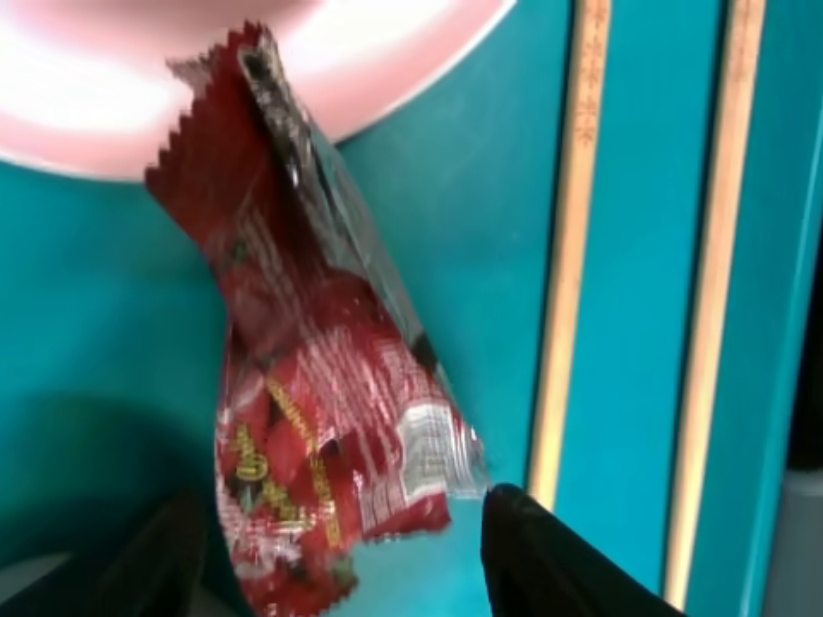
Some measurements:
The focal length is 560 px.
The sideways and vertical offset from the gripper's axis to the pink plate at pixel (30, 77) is 2.5 inches to the left and 2.6 inches up.
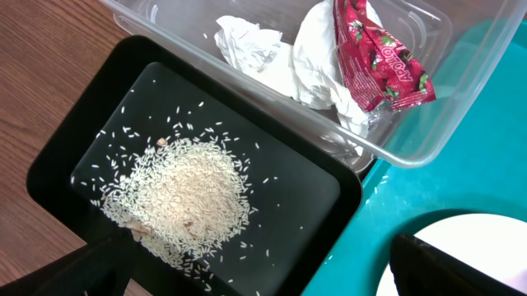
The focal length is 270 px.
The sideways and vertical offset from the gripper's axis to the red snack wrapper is 3.7 inches to the right and 1.3 inches up.
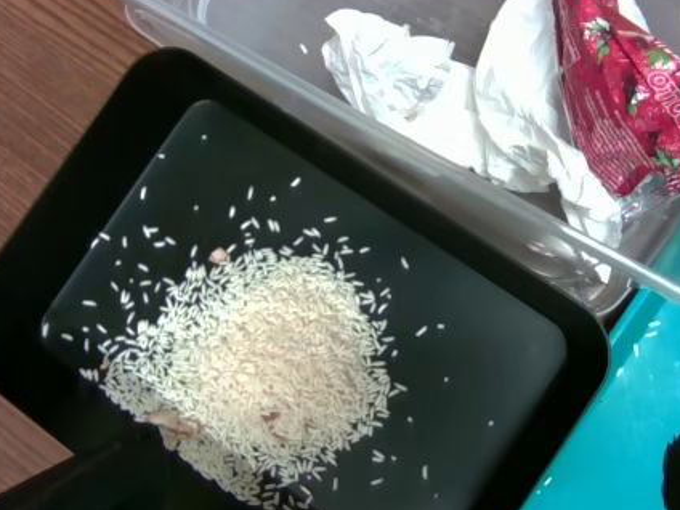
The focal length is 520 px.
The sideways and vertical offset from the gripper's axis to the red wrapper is 3.7 inches to the right and 1.2 inches up.
